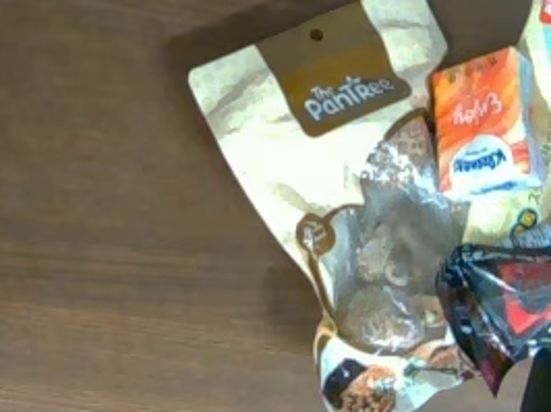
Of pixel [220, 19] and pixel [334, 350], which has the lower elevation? Pixel [220, 19].
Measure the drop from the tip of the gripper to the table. 30.0 cm.
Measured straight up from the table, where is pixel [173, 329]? 0.0 cm.
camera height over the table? 39.8 cm.
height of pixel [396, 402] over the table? 2.8 cm.
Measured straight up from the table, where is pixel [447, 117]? 3.7 cm.
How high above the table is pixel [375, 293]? 3.4 cm.
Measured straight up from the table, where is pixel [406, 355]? 3.3 cm.
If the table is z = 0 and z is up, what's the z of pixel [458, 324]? 4.5 cm.
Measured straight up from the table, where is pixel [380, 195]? 2.9 cm.
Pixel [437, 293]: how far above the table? 3.5 cm.
